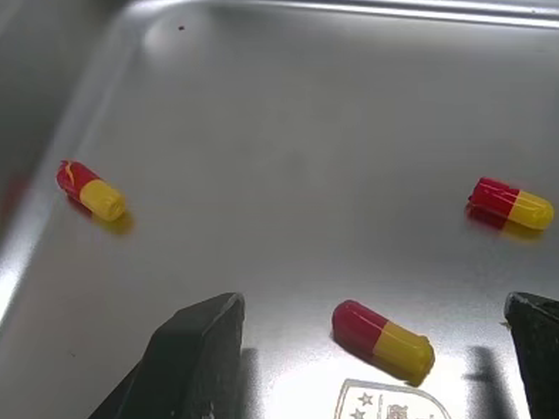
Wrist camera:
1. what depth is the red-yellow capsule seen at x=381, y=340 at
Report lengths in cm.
Depth: 10.1 cm.
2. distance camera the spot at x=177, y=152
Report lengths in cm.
That's 14.4 cm.
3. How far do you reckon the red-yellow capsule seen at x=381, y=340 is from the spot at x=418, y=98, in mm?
Close to 75 mm.
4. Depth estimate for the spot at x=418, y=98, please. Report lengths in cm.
That's 15.0 cm.
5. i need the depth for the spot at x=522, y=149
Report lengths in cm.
Approximately 13.7 cm.
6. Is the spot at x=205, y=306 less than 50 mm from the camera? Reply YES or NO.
NO.
